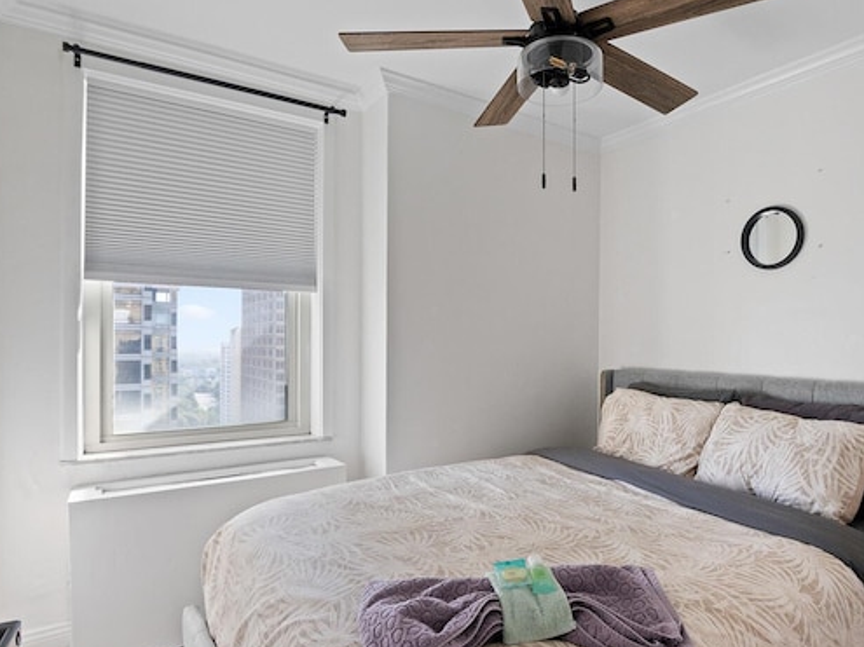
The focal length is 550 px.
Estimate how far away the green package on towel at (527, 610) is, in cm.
115.1
